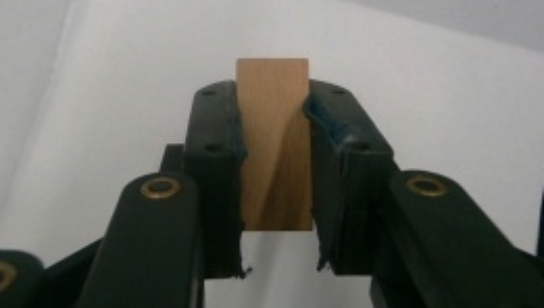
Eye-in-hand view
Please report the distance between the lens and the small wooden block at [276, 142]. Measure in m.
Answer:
0.103 m
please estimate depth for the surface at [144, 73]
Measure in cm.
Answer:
13.8 cm
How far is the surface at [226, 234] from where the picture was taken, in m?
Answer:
0.084 m
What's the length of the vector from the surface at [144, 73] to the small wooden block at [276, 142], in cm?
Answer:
5.8 cm
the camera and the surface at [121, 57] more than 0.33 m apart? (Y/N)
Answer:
N
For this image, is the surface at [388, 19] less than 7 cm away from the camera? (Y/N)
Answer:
N
